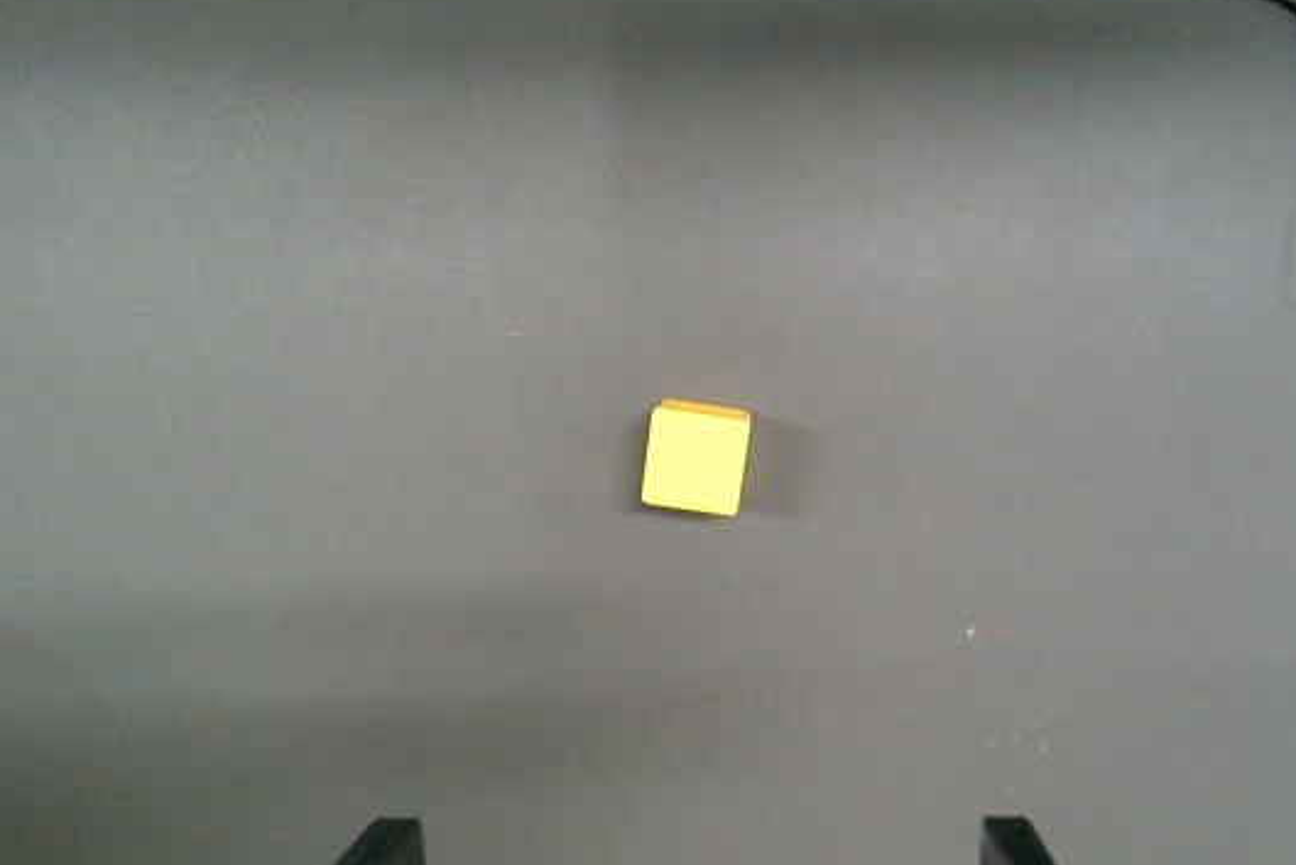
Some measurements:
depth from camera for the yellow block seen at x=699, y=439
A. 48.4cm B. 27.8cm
A

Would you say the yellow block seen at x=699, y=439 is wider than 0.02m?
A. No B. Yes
B

